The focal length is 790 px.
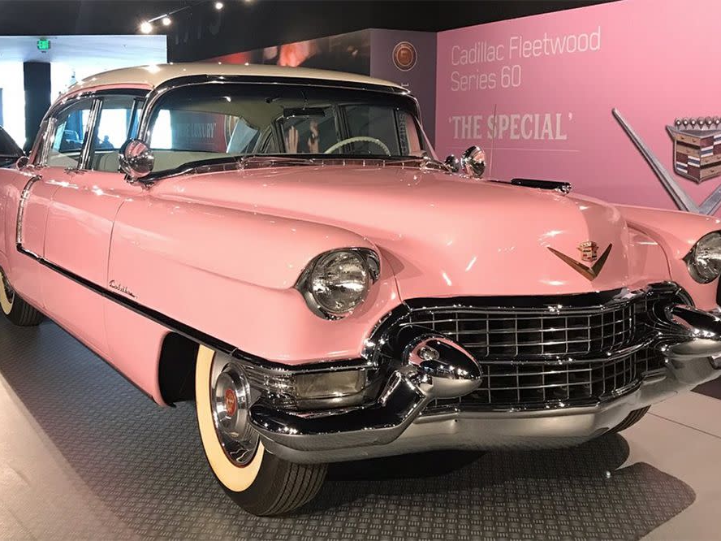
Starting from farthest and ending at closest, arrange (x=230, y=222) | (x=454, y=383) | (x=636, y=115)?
1. (x=636, y=115)
2. (x=230, y=222)
3. (x=454, y=383)

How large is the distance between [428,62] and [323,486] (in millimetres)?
5055

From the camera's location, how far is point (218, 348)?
90.3 inches

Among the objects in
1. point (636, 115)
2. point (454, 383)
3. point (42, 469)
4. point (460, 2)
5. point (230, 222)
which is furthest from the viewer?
point (460, 2)

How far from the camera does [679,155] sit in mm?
5051

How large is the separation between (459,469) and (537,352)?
0.84 meters

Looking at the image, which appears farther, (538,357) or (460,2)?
(460,2)

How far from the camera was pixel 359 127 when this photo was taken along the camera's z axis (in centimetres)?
354

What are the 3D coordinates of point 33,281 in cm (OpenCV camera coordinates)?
(-165, 6, 396)

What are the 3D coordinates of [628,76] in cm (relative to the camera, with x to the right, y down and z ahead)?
(178, -129, 528)

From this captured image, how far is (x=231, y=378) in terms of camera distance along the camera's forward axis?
7.53 ft

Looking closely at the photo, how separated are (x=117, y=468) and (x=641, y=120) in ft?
13.1

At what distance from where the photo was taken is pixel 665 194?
16.9 feet

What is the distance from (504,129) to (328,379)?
455cm

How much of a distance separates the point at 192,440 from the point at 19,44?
15.8m

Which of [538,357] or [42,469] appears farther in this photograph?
[42,469]

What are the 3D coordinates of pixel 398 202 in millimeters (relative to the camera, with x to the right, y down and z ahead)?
(119, -214, 2492)

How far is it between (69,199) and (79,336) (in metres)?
0.62

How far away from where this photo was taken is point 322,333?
6.85 feet

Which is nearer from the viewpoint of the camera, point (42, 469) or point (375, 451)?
point (375, 451)

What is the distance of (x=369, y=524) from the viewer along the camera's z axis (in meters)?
2.50

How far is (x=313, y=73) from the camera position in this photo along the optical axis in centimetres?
351

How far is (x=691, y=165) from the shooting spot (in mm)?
4973
